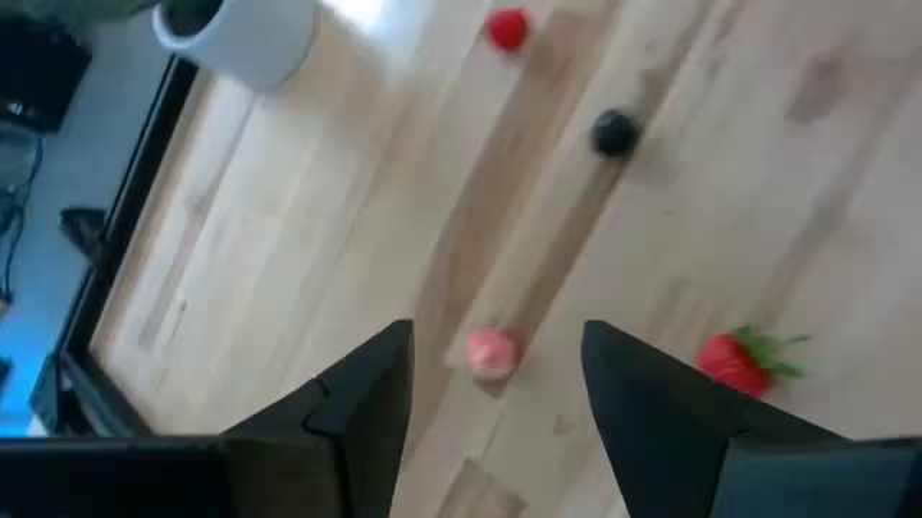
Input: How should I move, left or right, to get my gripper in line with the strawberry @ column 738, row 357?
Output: Right, no doubt.
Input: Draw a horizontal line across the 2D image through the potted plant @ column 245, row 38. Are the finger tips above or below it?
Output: The finger tips appear below the potted plant @ column 245, row 38 in the 2D image.
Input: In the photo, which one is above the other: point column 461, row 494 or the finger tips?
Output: The finger tips appear above point column 461, row 494 in the photo.
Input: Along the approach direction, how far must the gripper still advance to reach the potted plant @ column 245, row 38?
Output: Close to 282 mm.
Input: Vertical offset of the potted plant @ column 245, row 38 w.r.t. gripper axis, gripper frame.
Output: Approximately 95 mm up.
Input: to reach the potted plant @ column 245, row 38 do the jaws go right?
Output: No.
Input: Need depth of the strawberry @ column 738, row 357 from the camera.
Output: Its depth is about 206 mm.
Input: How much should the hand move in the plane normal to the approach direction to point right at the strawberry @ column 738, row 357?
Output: Move the gripper 111 mm right and 54 mm down.
